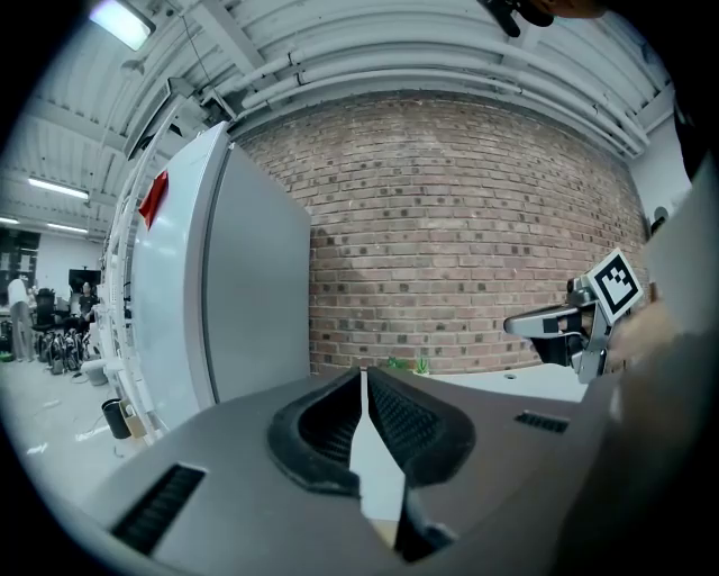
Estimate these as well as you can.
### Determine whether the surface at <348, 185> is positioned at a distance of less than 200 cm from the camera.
yes

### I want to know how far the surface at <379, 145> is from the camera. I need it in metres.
0.757 m

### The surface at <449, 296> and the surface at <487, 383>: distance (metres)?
0.407 m

